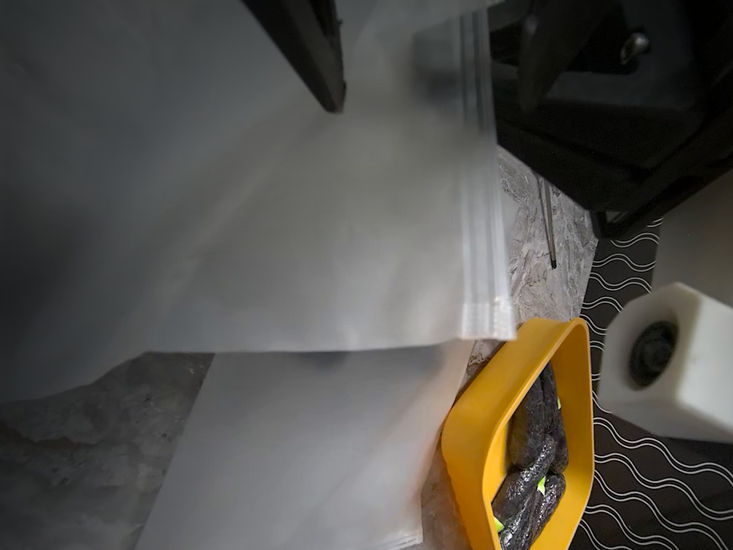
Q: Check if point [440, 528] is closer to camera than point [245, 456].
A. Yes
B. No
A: B
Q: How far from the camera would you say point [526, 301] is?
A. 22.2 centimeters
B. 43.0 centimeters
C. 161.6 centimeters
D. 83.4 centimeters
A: B
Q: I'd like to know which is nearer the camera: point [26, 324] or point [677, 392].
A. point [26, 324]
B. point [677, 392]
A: B
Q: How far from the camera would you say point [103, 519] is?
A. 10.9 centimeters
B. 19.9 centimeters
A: B
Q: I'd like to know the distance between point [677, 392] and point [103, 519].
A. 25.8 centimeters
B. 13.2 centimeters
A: A
